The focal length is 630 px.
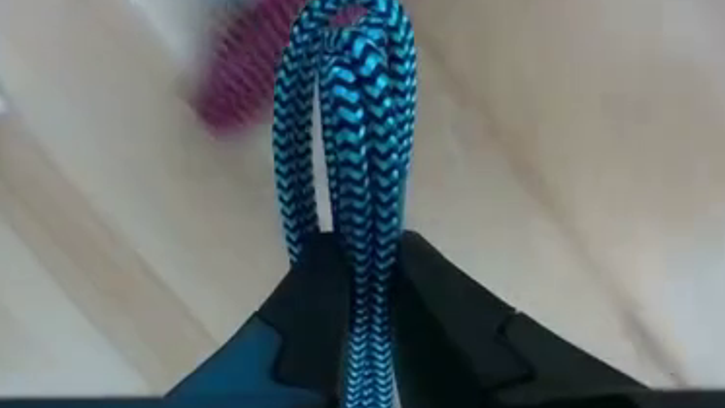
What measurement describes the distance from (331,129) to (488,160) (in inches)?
2.24

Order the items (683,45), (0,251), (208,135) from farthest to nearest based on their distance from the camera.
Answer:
(0,251), (208,135), (683,45)

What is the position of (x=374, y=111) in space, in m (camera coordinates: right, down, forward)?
(0.002, -0.014, 0.092)

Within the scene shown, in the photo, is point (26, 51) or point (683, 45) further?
point (26, 51)

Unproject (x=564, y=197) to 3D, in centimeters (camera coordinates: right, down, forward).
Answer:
(4.3, -0.2, 13.9)

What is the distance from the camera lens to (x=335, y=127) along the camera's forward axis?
0.303 feet

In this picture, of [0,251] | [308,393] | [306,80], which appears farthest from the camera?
[0,251]

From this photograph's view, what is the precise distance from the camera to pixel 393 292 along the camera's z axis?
102 mm

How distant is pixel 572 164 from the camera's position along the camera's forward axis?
0.450 feet

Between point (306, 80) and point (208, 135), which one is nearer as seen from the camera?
point (306, 80)

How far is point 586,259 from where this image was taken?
14.3 cm

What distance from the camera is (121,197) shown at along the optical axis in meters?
0.158

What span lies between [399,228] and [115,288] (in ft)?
0.328

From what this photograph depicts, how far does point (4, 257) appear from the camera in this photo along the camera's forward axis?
169mm

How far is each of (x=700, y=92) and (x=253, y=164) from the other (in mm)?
96

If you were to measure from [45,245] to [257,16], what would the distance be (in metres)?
0.090

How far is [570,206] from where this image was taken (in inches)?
5.51

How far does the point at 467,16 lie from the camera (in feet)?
0.430

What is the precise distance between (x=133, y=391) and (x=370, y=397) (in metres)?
0.099

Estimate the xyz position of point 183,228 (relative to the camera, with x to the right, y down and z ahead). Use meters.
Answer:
(-0.045, 0.006, 0.157)

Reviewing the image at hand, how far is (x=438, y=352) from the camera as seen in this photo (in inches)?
3.18

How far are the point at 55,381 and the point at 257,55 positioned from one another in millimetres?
118

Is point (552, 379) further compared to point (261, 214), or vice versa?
point (261, 214)
